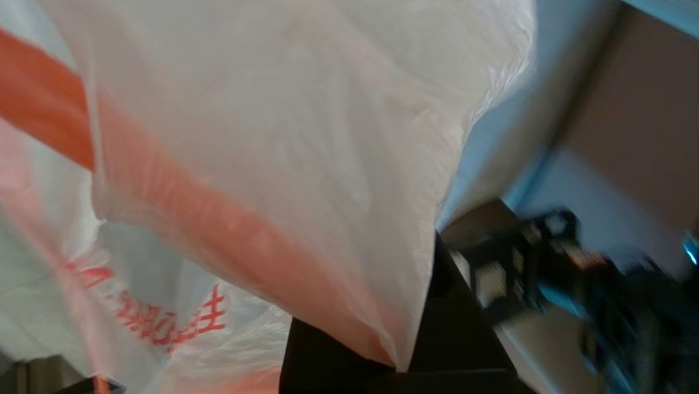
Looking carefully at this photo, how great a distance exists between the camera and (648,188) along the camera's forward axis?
3.892ft

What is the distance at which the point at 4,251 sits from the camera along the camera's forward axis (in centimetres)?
72.7

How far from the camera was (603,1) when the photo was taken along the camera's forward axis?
42.03 inches

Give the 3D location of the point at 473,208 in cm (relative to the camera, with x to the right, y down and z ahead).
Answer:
(39.0, 3.4, 145.5)

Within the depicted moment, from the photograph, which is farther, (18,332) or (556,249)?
(18,332)

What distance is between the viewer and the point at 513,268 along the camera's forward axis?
2.081 feet

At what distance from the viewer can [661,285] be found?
1.667 ft

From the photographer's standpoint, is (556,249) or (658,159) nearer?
(556,249)

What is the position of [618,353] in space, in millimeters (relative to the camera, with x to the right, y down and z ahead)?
(303, 177, 527)

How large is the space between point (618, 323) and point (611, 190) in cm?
89.3

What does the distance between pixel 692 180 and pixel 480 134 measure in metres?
0.49

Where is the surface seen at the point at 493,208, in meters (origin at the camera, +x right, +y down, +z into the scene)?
(0.469, 0.035, 1.502)

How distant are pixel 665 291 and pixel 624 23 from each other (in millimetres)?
864

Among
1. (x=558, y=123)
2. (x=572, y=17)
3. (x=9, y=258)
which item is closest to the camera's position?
(x=9, y=258)

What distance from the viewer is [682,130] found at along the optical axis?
3.490 feet

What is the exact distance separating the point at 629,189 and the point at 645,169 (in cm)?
7.4

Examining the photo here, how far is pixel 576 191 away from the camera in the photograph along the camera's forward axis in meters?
1.40

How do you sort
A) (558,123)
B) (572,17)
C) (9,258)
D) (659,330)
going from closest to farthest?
(659,330), (9,258), (572,17), (558,123)

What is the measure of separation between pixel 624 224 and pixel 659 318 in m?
0.90

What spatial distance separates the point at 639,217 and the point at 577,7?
1.914 ft

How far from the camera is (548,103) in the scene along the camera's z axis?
1258mm

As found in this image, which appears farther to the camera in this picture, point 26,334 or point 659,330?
point 26,334

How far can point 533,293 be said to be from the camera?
63.0cm
